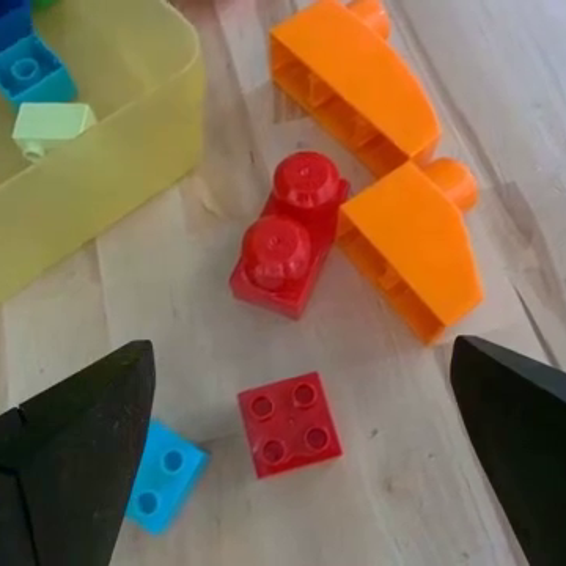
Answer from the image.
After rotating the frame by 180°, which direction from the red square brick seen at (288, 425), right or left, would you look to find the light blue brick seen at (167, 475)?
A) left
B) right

B) right

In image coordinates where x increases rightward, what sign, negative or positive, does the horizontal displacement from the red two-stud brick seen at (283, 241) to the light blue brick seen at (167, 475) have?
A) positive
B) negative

B) negative

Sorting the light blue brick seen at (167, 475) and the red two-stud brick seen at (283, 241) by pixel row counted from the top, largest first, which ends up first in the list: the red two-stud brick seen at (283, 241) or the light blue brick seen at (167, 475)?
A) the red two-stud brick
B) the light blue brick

B) the light blue brick

